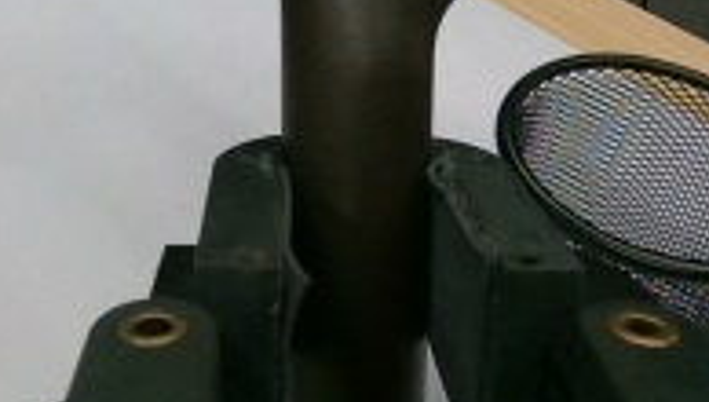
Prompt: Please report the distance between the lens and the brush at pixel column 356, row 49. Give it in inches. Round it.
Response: Roughly 3 inches.

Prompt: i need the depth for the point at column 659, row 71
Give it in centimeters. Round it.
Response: Estimated at 26 centimeters.

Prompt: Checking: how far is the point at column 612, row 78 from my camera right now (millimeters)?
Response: It's about 257 millimeters away.

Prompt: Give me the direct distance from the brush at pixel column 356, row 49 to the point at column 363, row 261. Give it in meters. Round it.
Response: I'd say 0.02 meters.

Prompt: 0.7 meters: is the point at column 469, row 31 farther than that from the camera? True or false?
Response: false

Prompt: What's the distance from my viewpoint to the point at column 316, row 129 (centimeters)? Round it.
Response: It's roughly 8 centimeters from the lens.

